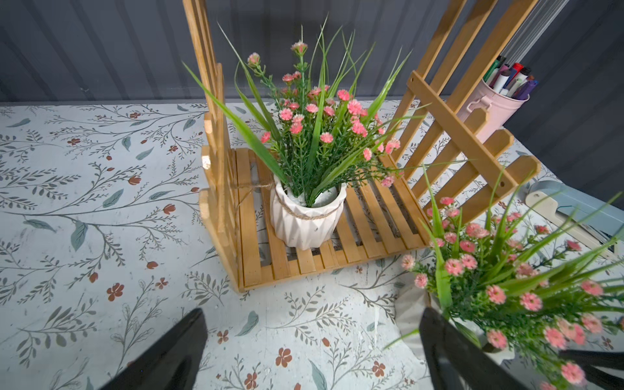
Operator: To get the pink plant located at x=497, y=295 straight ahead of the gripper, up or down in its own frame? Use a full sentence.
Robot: For pointing at the pink plant located at x=497, y=295, the required vertical shift in the gripper frame is down.
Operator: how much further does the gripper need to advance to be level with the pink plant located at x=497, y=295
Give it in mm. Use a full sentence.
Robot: Measured along the approach axis, the fingertips are short of the pink plant located at x=497, y=295 by 44 millimetres.
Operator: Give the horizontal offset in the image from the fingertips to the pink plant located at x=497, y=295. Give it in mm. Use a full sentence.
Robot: The left-right offset of the pink plant located at x=497, y=295 with respect to the end effector is 131 millimetres to the right.
